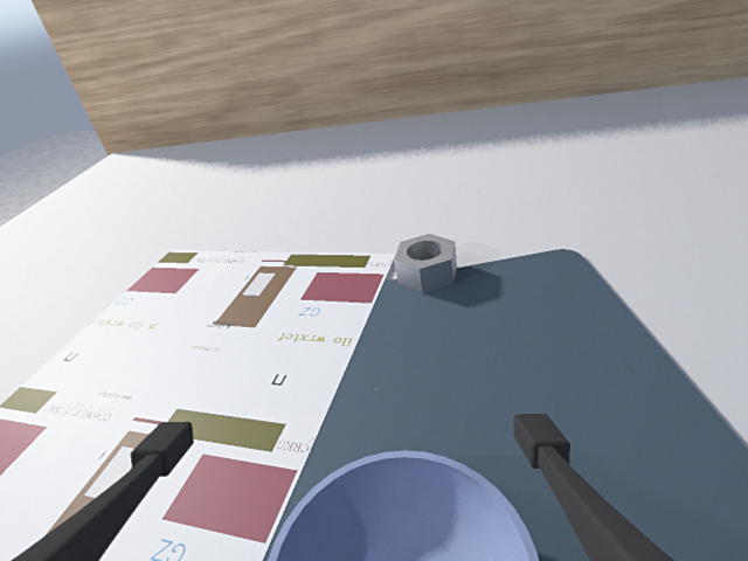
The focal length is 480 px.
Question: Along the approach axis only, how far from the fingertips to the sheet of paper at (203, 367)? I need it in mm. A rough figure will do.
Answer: Around 146 millimeters

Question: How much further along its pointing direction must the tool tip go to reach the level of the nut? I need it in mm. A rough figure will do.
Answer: Around 173 millimeters

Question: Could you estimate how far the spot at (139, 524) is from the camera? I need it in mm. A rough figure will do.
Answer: Around 215 millimeters

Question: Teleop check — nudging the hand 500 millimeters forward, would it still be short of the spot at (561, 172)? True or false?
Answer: False

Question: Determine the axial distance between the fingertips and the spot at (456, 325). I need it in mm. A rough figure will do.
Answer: Around 147 millimeters

